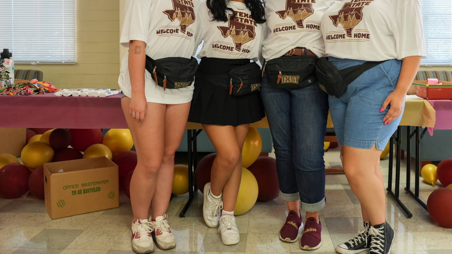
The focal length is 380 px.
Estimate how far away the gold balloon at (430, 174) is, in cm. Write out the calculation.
Endpoints: (432, 163), (432, 185)
Physical span ≈ 16.0 cm
Apparent span = 185 − 163 = 22 px
Distance from the camera = focal length × physical span / apparent span = 380 × 16.0 / 22 = 276.4 cm
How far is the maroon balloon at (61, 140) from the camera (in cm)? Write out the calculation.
Endpoints: (48, 139), (71, 139)
Physical span ≈ 16.7 cm
Apparent span = 71 − 48 = 23 px
Distance from the camera = focal length × physical span / apparent span = 380 × 16.7 / 23 = 275.9 cm
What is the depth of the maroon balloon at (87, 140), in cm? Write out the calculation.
Endpoints: (71, 140), (102, 140)
Physical span ≈ 24.2 cm
Apparent span = 102 − 71 = 31 px
Distance from the camera = focal length × physical span / apparent span = 380 × 24.2 / 31 = 296.6 cm
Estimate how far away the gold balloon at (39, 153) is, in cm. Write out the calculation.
Endpoints: (21, 161), (51, 147)
Physical span ≈ 23.0 cm
Apparent span = √((51 − 21)² + (161 − 147)²) = 33 px
Distance from the camera = focal length × physical span / apparent span = 380 × 23.0 / 33 = 264.8 cm
